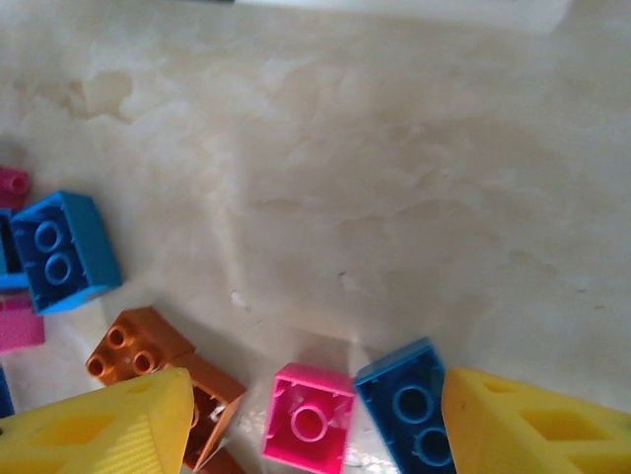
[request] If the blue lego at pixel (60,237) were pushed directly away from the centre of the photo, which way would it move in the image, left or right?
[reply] left
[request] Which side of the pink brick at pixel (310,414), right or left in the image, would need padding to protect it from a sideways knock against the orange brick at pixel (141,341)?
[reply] left
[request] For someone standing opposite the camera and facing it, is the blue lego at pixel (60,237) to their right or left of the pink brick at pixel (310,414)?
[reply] right
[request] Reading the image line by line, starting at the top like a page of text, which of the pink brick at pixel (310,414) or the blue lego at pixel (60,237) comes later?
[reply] the pink brick
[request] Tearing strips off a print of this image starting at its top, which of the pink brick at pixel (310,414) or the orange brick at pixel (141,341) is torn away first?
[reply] the orange brick
